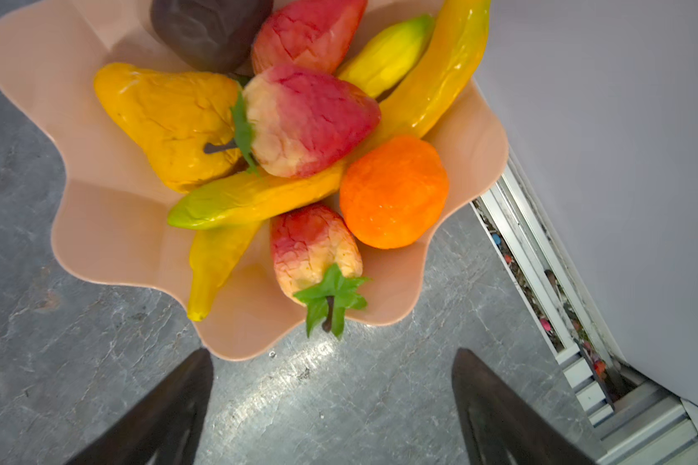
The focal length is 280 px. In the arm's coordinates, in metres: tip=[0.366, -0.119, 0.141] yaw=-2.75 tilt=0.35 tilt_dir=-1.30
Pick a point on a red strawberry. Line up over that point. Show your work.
Red strawberry: at (306, 35)
Where the gripper would land: (324, 295)
Offset right in the picture ≈ -0.009 m
Offset up in the picture ≈ 0.126 m
Picture right, in the arm's axes = (cos(yaw), sin(yaw)) = (cos(-2.75), sin(-2.75)) = (-0.924, -0.382)
Picture up, in the arm's axes = (-sin(yaw), cos(yaw)) = (0.382, -0.924)
Move = offset right * picture right + offset up * picture up = -0.009 * (-0.924, -0.382) + 0.126 * (0.382, -0.924) = (0.056, -0.113) m
Target = tip + move = (0.366, -0.119) + (0.056, -0.113) = (0.422, -0.232) m
Length of the move = sqrt(0.056^2 + (-0.113)^2) = 0.126 m
Lined up to begin with (within 0.02 m)? 0.126 >= 0.02, so no
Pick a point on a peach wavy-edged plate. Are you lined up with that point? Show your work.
Peach wavy-edged plate: at (52, 42)
Where the gripper would land: (324, 295)
Offset right in the picture ≈ -0.136 m
Offset up in the picture ≈ 0.121 m
Picture right, in the arm's axes = (cos(yaw), sin(yaw)) = (cos(-2.75), sin(-2.75)) = (-0.924, -0.382)
Picture up, in the arm's axes = (-sin(yaw), cos(yaw)) = (0.382, -0.924)
Move = offset right * picture right + offset up * picture up = -0.136 * (-0.924, -0.382) + 0.121 * (0.382, -0.924) = (0.172, -0.060) m
Target = tip + move = (0.366, -0.119) + (0.172, -0.060) = (0.538, -0.179) m
Length of the move = sqrt(0.172^2 + (-0.060)^2) = 0.182 m
Lined up (within 0.02 m)? 0.182 >= 0.02, so no
